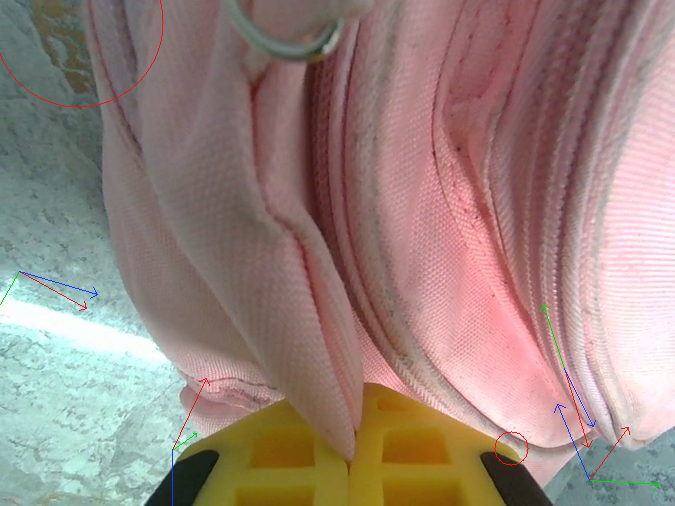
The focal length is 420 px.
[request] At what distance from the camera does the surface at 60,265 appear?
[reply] 11.4 cm
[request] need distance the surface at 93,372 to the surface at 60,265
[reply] 3.9 cm
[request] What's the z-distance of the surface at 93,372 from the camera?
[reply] 13.0 cm
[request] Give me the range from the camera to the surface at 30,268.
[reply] 11.0 cm
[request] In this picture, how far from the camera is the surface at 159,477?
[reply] 16.2 cm
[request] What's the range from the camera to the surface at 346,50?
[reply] 6.2 cm
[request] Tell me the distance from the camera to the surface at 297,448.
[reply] 7.2 cm
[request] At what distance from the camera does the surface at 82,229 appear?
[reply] 11.4 cm
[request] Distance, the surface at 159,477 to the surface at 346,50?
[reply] 17.2 cm
